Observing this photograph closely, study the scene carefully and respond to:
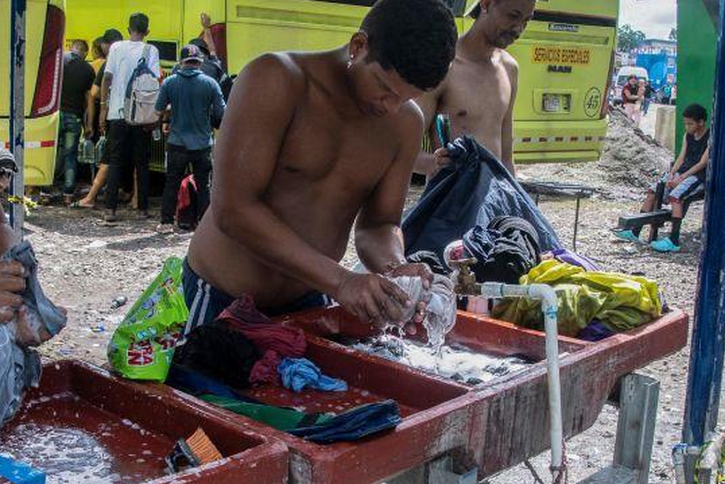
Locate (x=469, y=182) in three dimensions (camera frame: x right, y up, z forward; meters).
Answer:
(0.37, 0.20, 3.59)

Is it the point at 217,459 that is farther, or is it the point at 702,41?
the point at 702,41

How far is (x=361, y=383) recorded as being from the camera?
2.48m

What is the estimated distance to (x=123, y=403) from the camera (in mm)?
2146

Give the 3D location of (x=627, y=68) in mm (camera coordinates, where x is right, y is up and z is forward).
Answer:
(8263, 5402, 32646)

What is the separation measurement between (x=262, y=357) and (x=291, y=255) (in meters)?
0.26

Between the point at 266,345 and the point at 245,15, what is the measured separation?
779 cm

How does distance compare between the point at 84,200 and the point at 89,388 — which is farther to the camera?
the point at 84,200

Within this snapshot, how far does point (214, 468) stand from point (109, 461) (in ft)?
1.21

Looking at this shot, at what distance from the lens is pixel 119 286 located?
7172 mm

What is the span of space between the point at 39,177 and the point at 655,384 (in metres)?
6.68

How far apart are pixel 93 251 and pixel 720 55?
6.26 meters

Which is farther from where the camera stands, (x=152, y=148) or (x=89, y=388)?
(x=152, y=148)

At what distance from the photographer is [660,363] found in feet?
20.5

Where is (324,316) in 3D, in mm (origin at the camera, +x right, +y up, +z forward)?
(-107, -206, 2839)

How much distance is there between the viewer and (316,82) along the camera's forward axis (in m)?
2.70

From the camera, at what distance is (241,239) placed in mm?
2595

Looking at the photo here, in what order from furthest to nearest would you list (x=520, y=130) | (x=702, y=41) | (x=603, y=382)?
(x=520, y=130)
(x=702, y=41)
(x=603, y=382)

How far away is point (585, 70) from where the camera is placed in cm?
1288

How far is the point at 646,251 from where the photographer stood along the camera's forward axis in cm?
970

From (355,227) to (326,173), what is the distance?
46 centimetres

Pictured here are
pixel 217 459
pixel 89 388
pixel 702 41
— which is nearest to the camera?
pixel 217 459

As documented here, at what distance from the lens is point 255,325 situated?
2.54m
